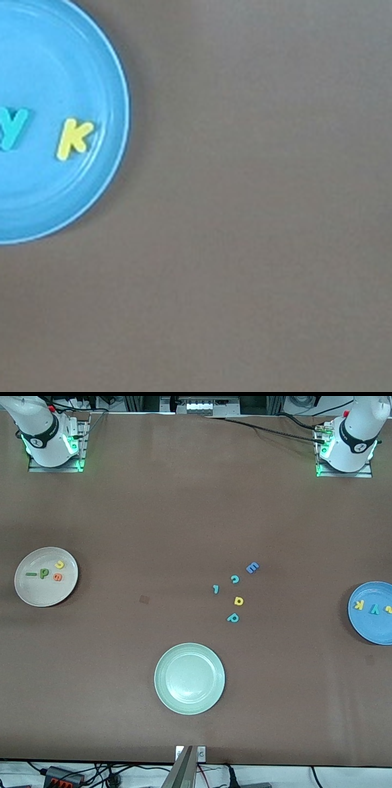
Input: In this picture, how far from the camera is the surface at column 129, row 34?
A. 43 inches B. 22 inches
Output: B
Input: What is the distance between the surface at column 324, row 236 and the surface at column 129, row 34, measured point to point?
A. 9 inches B. 13 inches C. 6 inches D. 19 inches
Output: A
Input: What is the distance between the camera and the surface at column 304, row 141?
A. 24 inches B. 14 inches
Output: A
Input: what is distance of the surface at column 338, row 61 to the camera
A. 23 inches B. 13 inches
Output: A
Input: In this photo, does the surface at column 70, row 236 lie less than 37 inches from the point the shot was taken from?
A. No B. Yes
Output: B
